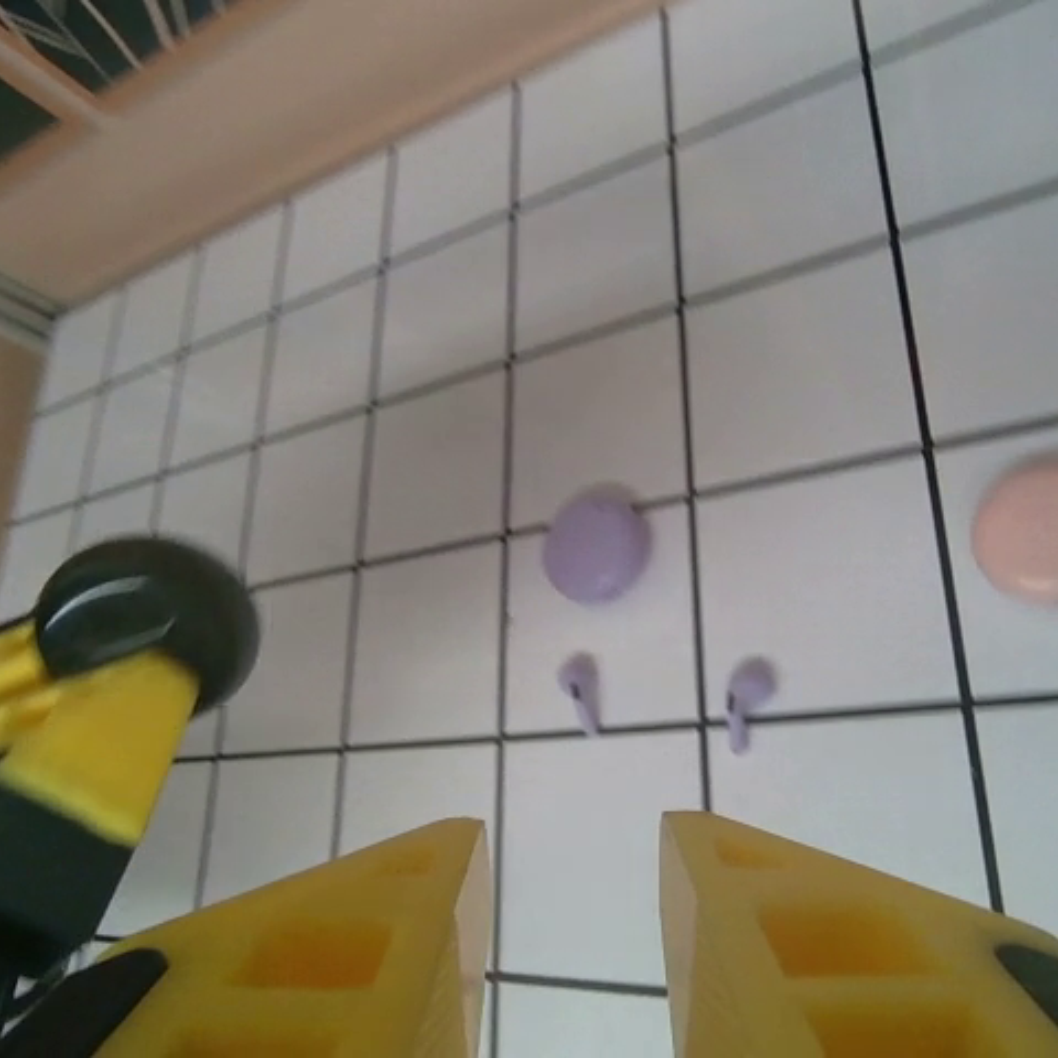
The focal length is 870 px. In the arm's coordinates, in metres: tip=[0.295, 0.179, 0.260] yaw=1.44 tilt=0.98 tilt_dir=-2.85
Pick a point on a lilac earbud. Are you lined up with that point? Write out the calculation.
Lilac earbud: at (754, 677)
Spot straight below the gripper: (963, 881)
Offset right in the picture ≈ -0.064 m
Offset up in the picture ≈ 0.078 m
Picture right, in the arm's axes = (cos(yaw), sin(yaw)) = (cos(1.44), sin(1.44)) = (0.130, 0.991)
Picture up, in the arm's axes = (-sin(yaw), cos(yaw)) = (-0.991, 0.130)
Move = offset right · picture right + offset up · picture up = -0.064 · (0.130, 0.991) + 0.078 · (-0.991, 0.130) = (-0.086, -0.053) m
New position = tip + move = (0.295, 0.179) + (-0.086, -0.053) = (0.209, 0.126) m
Length of the move = √((-0.086)² + (-0.053)²) = 0.101 m
Lined up (within 0.02 m)? 0.101 ≥ 0.02, so no
